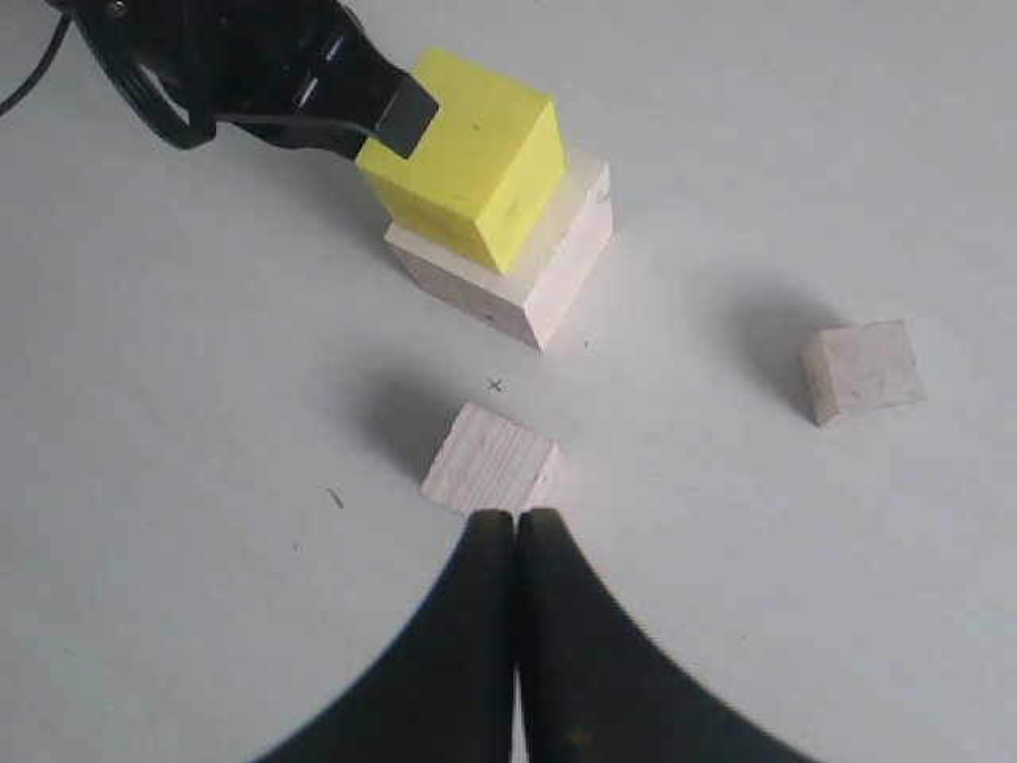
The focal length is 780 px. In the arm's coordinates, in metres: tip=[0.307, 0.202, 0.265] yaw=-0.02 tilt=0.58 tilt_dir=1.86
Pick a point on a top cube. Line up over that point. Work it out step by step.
Top cube: pixel (479, 182)
Where the gripper would land: (606, 529)
Offset right in the image ≈ -0.041 m
Offset up in the image ≈ 0.134 m
Image right, in the arm's axes = (cos(yaw), sin(yaw)) = (cos(-0.02), sin(-0.02)) = (1.000, -0.020)
Image up, in the arm's axes = (-sin(yaw), cos(yaw)) = (0.020, 1.000)
Move = offset right × image right + offset up × image up = -0.041 × (1.000, -0.020) + 0.134 × (0.020, 1.000) = (-0.038, 0.135) m
New position = tip + move = (0.307, 0.202) + (-0.038, 0.135) = (0.269, 0.337) m
Length of the move = √((-0.038)² + 0.135²) = 0.140 m
Lined up to begin with (within 0.02 m)? 0.140 ≥ 0.02, so no
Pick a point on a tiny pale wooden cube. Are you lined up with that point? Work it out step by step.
Tiny pale wooden cube: pixel (863, 377)
Where the gripper would land: (606, 529)
Offset right in the image ≈ 0.119 m
Offset up in the image ≈ 0.071 m
Image right, in the arm's axes = (cos(yaw), sin(yaw)) = (cos(-0.02), sin(-0.02)) = (1.000, -0.020)
Image up, in the arm's axes = (-sin(yaw), cos(yaw)) = (0.020, 1.000)
Move = offset right × image right + offset up × image up = 0.119 × (1.000, -0.020) + 0.071 × (0.020, 1.000) = (0.120, 0.069) m
New position = tip + move = (0.307, 0.202) + (0.120, 0.069) = (0.427, 0.271) m
Length of the move = √(0.120² + 0.069²) = 0.138 m
Lined up (within 0.02 m)? 0.138 ≥ 0.02, so no
